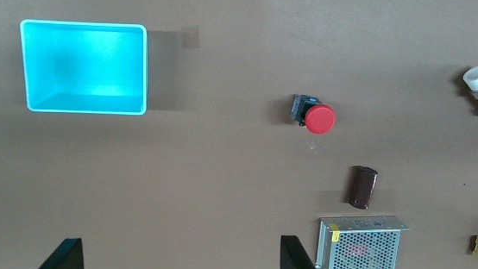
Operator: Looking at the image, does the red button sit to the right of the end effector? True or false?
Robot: True.
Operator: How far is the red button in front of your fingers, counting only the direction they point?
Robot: 25.8 cm.
